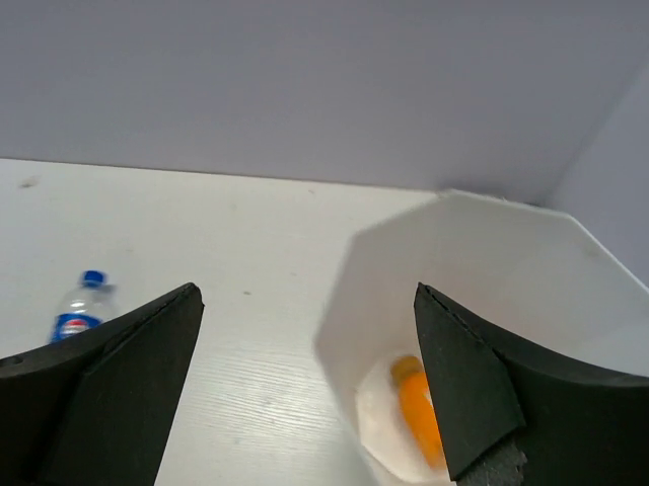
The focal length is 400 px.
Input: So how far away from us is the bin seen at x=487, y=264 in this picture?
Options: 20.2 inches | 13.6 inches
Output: 13.6 inches
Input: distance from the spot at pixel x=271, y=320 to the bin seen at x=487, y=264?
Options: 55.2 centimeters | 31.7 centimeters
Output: 31.7 centimeters
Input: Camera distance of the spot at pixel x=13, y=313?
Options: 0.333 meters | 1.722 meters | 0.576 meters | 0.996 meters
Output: 0.576 meters
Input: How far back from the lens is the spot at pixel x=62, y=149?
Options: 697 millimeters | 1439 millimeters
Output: 697 millimeters
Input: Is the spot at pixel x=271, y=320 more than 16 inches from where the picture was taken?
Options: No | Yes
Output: Yes
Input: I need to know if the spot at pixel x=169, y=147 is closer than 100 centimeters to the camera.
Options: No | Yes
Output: Yes
